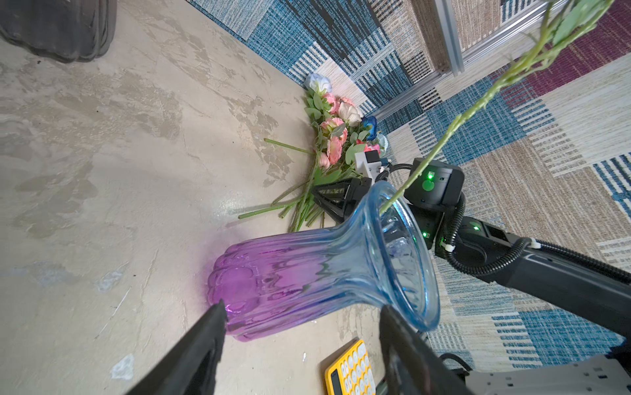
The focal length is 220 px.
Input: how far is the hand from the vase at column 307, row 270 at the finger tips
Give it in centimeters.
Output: ~8.9 cm
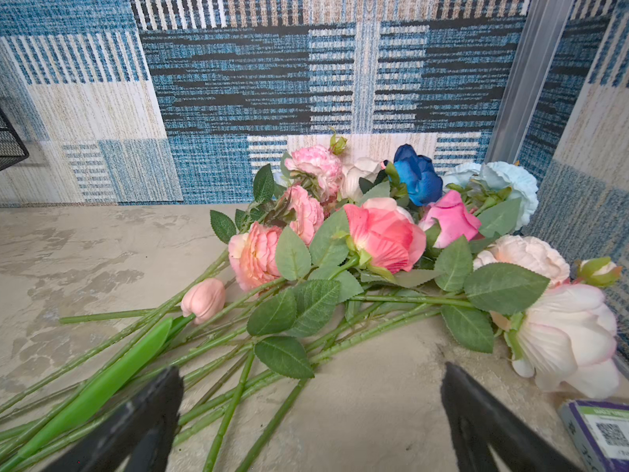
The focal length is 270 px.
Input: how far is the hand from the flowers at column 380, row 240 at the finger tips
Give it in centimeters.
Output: ~15.1 cm
